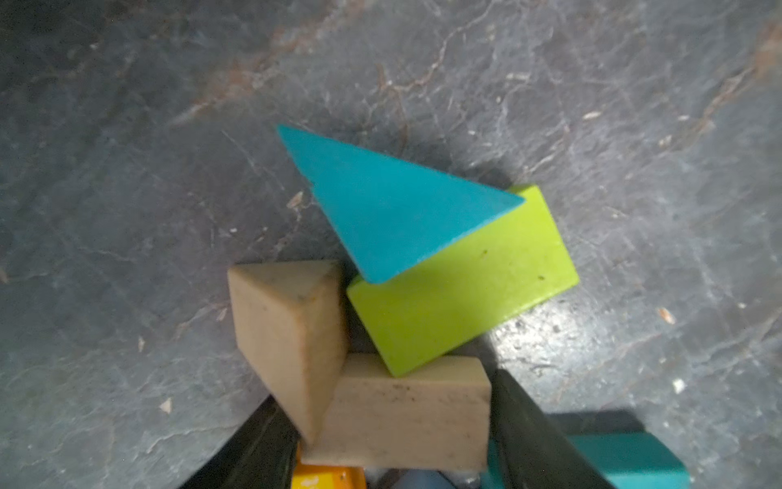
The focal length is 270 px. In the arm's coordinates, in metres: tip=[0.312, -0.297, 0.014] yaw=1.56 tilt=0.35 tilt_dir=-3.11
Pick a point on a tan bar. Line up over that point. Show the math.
Tan bar: at (405, 419)
Where the gripper would land: (394, 391)
Offset right in the image ≈ 0.004 m
Offset up in the image ≈ -0.001 m
Image right, in the arm's axes = (cos(yaw), sin(yaw)) = (cos(1.56), sin(1.56)) = (0.011, 1.000)
Image up, in the arm's axes = (-sin(yaw), cos(yaw)) = (-1.000, 0.011)
Move = offset right · image right + offset up · image up = 0.004 · (0.011, 1.000) + (-0.001) · (-1.000, 0.011) = (0.001, 0.004) m
New position = tip + move = (0.312, -0.297) + (0.001, 0.004) = (0.313, -0.293) m
Distance to move = √(0.001² + 0.004²) = 0.004 m
Already lined up (within 0.02 m)? 0.004 < 0.02, so yes
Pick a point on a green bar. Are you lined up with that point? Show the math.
Green bar: at (465, 291)
Where the gripper would land: (394, 391)
Offset right in the image ≈ 0.021 m
Offset up in the image ≈ 0.037 m
Image right, in the arm's axes = (cos(yaw), sin(yaw)) = (cos(1.56), sin(1.56)) = (0.011, 1.000)
Image up, in the arm's axes = (-sin(yaw), cos(yaw)) = (-1.000, 0.011)
Move = offset right · image right + offset up · image up = 0.021 · (0.011, 1.000) + 0.037 · (-1.000, 0.011) = (-0.037, 0.021) m
New position = tip + move = (0.312, -0.297) + (-0.037, 0.021) = (0.275, -0.276) m
Distance to move = √((-0.037)² + 0.021²) = 0.043 m
Lined up (within 0.02 m)? 0.043 ≥ 0.02, so no
